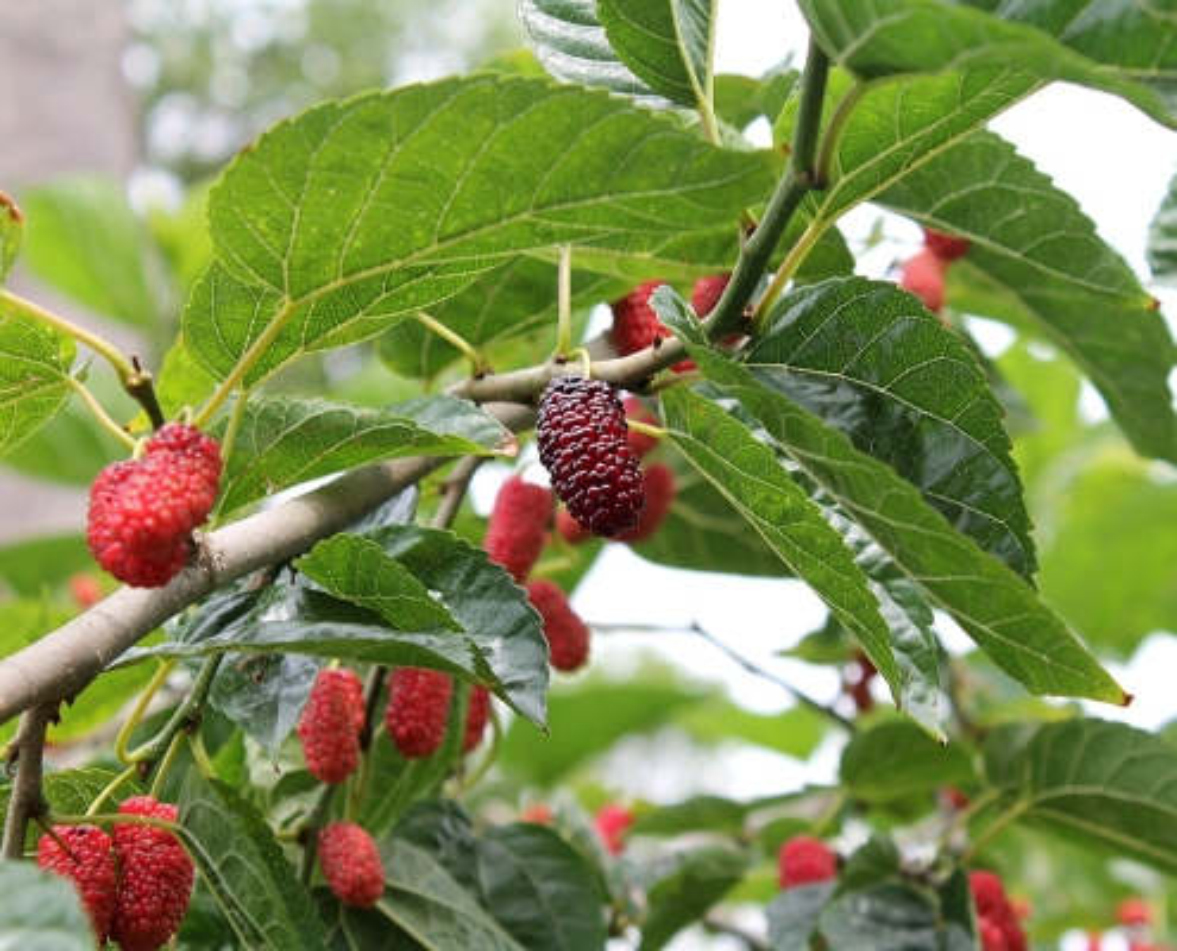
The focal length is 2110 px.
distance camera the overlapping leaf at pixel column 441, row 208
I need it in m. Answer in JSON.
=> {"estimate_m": 0.32}
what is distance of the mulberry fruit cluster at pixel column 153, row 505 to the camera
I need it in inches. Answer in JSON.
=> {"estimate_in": 12}
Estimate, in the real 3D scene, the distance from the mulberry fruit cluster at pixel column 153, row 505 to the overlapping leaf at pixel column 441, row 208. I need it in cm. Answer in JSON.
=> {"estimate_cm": 6}
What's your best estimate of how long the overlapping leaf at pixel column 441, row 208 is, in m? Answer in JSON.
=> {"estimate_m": 0.09}
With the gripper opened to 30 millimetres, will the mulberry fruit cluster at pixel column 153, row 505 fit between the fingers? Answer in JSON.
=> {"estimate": true}
